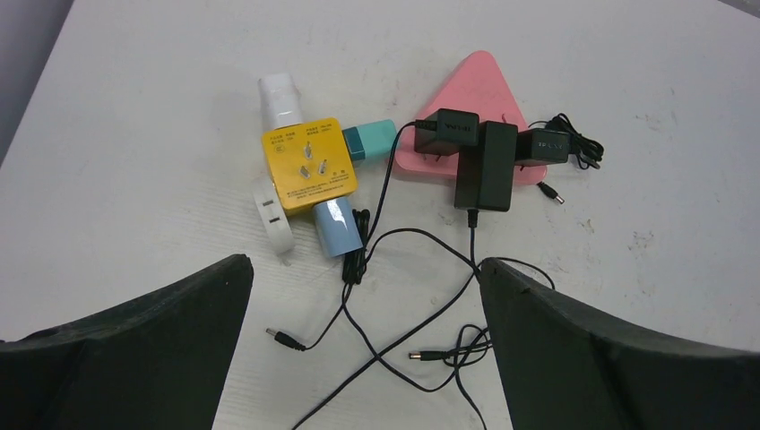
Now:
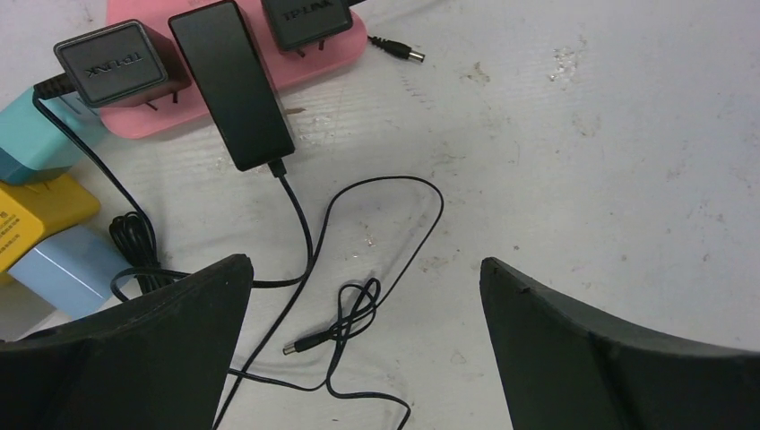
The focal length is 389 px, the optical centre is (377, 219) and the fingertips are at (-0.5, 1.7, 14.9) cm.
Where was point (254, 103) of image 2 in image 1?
[505, 176]
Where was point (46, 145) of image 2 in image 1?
[379, 149]
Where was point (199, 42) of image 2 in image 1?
[495, 136]
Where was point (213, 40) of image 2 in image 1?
[502, 138]
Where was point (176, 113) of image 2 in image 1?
[435, 166]
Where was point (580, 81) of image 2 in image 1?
[646, 257]
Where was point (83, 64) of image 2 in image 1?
[446, 121]
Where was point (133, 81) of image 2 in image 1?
[460, 138]
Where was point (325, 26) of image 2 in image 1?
[554, 156]
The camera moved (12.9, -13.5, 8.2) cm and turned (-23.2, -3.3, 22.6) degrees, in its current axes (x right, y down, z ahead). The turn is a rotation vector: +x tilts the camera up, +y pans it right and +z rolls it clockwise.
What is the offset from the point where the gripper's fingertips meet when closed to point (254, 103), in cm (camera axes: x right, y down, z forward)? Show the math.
Same point in image 1: (505, 176)
Lens distortion: small
With the camera's turn undone = (505, 176) rotated by (23.2, 3.3, -22.6) degrees = (488, -64)
Parallax in x = 488 - 254 = 234 px
Pixels from centre = 488 - 377 = 111 px
Depth = (focal length * move right - pixels from centre * move ahead) / parallax = (389 * 12.9 - 111 * 8.2) / 234 = (5018.1 - 910.2) / 234 = 4107.9 / 234 = 17.6 cm
Right of the camera = (x - centre x) * depth / focal length = (254 - 377) * 17.6 / 389 = -5.6 cm
Down from the camera = (y - centre y) * depth / focal length = (103 - 219) * 17.6 / 389 = -5.2 cm
Offset = (right, down, depth) - fingertips = (-5.6, -5.2, 17.6) - (-0.5, 1.7, 14.9) = (-5.1, -6.9, 2.7) cm
Would the fingertips close on that exact spot? no
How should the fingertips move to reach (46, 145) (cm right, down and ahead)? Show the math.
Same point in image 1: (379, 149)
Lens distortion: small
With the camera's turn undone = (379, 149) rotated by (23.2, 3.3, -22.6) degrees = (337, -32)
Parallax in x = 337 - 46 = 291 px
Pixels from centre = 337 - 377 = -40 px
Depth = (focal length * move right - pixels from centre * move ahead) / parallax = (389 * 12.9 - (-40) * 8.2) / 291 = (5018.1 - (-328)) / 291 = 5346.1 / 291 = 18.4 cm
Right of the camera ~ -15.9 cm
Down from the camera ~ -3.6 cm
Offset = (right, down, depth) - fingertips = (-15.9, -3.6, 18.4) - (-0.5, 1.7, 14.9) = (-15.4, -5.3, 3.5) cm
Would the fingertips close on that exact spot? no
